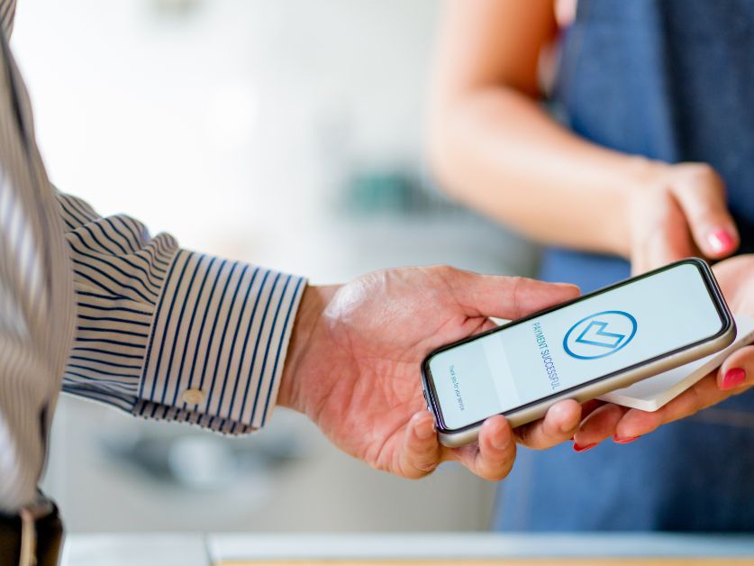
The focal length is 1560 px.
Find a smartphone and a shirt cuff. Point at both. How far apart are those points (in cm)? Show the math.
Smartphone: pixel (577, 350), depth ~ 70.0 cm
Shirt cuff: pixel (218, 343), depth ~ 73.9 cm
Difference in the image plane ~ 16.9 cm
Depth difference = 73.9 - 70.0 = 3.9 cm
Distance = sqrt(difference in the image plane**2 + depth difference**2) = sqrt(16.9**2 + 3.9**2) = 17.3 cm
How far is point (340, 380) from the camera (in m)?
0.743
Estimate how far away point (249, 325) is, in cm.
74.0
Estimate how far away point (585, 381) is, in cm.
68.6
